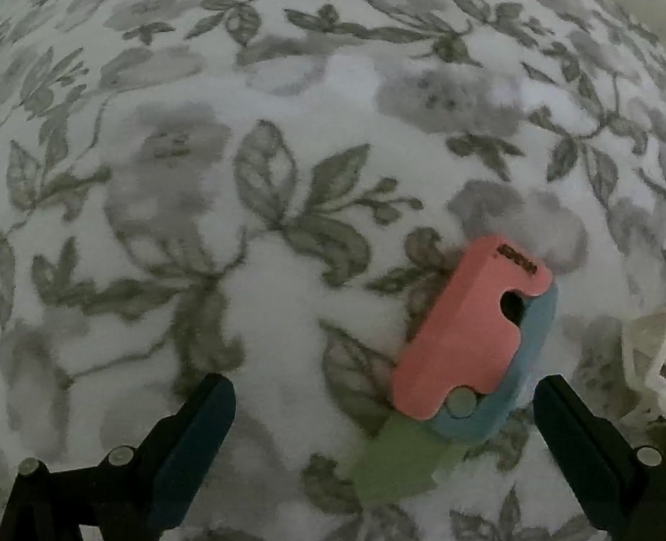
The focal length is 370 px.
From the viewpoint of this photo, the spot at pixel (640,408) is 114 mm away.
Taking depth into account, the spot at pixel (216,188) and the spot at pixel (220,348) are 63 mm apart.
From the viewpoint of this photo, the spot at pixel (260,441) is 120 mm away.
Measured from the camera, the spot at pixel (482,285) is 116 mm away.
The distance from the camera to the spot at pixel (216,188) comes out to 145 mm.
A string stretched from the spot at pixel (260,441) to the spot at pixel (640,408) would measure 161 mm.
